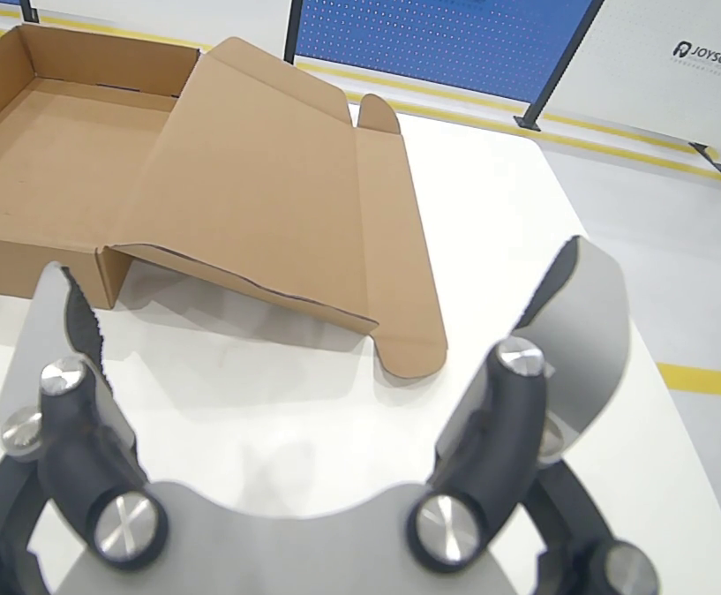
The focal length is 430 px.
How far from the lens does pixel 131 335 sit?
0.949ft

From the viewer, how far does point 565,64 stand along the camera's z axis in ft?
7.381

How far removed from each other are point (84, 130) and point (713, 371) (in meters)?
1.890

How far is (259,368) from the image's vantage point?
1.000ft

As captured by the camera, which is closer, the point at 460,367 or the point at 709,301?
the point at 460,367

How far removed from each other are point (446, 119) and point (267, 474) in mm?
2317

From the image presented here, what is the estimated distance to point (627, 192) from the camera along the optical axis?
2169 millimetres

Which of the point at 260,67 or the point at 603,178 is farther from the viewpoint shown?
the point at 603,178

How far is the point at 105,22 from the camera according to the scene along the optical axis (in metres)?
1.972

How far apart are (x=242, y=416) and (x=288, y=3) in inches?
91.94

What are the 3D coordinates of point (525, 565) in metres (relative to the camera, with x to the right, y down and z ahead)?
(0.097, 0.157, 0.278)

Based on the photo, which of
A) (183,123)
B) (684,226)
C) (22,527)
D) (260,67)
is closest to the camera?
(22,527)

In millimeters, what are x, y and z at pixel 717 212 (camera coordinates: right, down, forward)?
(1796, -428, 2268)

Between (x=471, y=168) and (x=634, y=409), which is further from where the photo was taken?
(x=471, y=168)

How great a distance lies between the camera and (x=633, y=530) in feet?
1.027

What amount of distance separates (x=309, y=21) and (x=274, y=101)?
2.020 meters

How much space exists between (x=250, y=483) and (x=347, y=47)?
7.881 feet

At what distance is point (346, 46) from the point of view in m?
2.155

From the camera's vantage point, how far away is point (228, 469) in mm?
262

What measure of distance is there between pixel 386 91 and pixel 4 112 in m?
2.190

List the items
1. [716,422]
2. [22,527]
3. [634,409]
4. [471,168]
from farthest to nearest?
[716,422]
[471,168]
[634,409]
[22,527]

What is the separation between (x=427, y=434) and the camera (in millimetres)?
312

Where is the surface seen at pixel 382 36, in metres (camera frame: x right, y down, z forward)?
(0.136, -1.381, 2.127)
